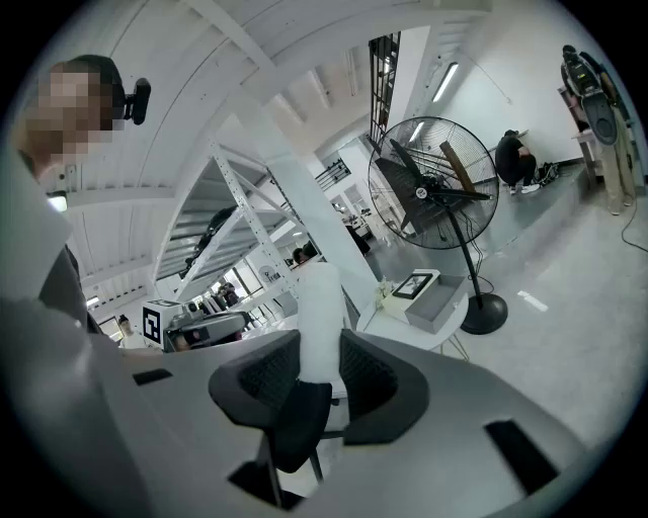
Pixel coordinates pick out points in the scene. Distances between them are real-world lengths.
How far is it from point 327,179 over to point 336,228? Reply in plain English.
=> 203.2 inches or so.
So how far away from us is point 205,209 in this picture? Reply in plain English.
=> The camera is 38.9 inches from point 205,209.
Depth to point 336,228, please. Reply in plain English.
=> The depth is 41.8 inches.
